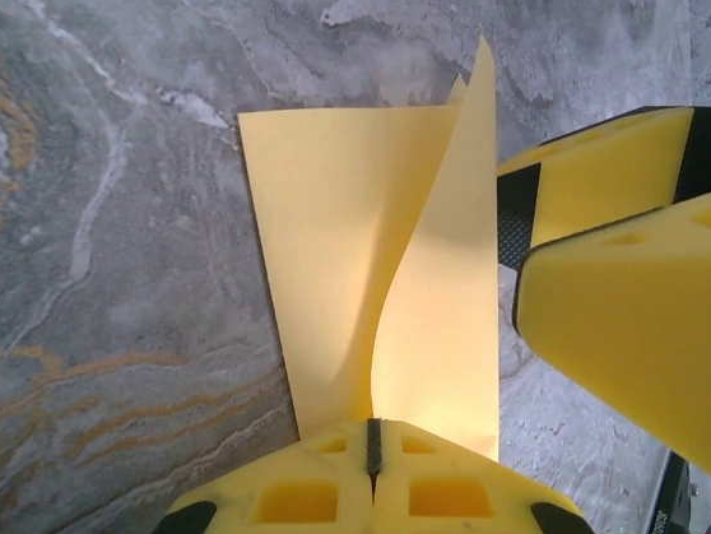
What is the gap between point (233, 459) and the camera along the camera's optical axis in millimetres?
81

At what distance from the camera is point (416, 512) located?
0.070m

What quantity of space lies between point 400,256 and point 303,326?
2.9cm

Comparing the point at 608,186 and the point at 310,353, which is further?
the point at 608,186

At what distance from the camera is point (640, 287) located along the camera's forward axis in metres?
0.063

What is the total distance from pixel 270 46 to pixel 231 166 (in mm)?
23

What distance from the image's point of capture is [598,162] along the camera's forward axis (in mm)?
123

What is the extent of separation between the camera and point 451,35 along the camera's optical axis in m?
0.128

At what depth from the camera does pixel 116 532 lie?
67 millimetres

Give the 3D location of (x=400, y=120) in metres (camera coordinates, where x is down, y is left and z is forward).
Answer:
(-0.032, -0.010, 0.109)

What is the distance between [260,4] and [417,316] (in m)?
0.068

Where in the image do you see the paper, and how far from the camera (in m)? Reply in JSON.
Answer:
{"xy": [347, 249], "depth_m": 0.097}

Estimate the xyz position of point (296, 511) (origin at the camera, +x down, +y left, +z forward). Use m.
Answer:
(0.035, 0.008, 0.071)

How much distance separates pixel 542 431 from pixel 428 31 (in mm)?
142

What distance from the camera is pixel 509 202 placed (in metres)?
0.126

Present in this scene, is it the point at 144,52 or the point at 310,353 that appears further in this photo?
the point at 310,353

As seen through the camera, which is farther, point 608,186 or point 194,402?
point 608,186

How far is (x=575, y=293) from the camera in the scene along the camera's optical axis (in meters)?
0.070
